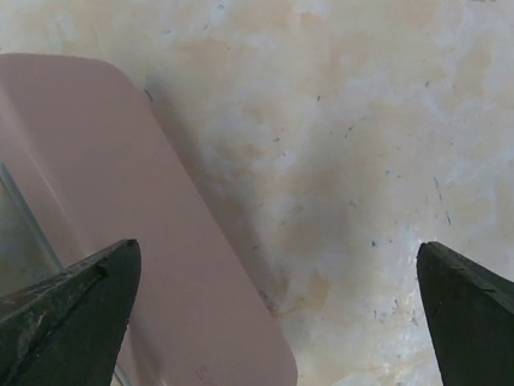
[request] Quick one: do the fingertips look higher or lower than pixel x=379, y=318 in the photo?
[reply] In the photo, the fingertips appear higher than pixel x=379, y=318.
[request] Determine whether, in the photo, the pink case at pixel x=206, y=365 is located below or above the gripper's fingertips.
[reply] The pink case at pixel x=206, y=365 appears below the gripper's fingertips in the photo.
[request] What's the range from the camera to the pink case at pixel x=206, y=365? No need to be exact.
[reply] The estimated depth of the pink case from the camera is 7 inches.
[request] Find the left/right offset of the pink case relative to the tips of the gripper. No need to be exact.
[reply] Lining my fingers up with the pink case takes a sideways move of 1 inch to the left.
